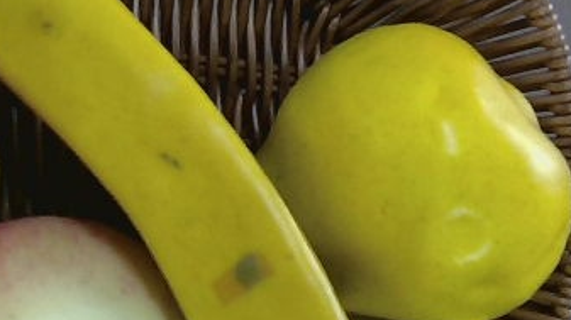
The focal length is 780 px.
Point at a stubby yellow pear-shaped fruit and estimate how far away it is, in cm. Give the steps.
Pixel: (419, 173)
Endpoints: (343, 42), (502, 314)
Apparent size = √((502 − 343)² + (314 − 42)²) = 315 px
True size ≈ 7.5 cm
Depth = focal length × true size ÷ apparent size = 780 × 7.5 ÷ 315 = 18.6 cm
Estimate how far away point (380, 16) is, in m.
0.23
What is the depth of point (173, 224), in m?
0.15
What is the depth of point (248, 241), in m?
0.15
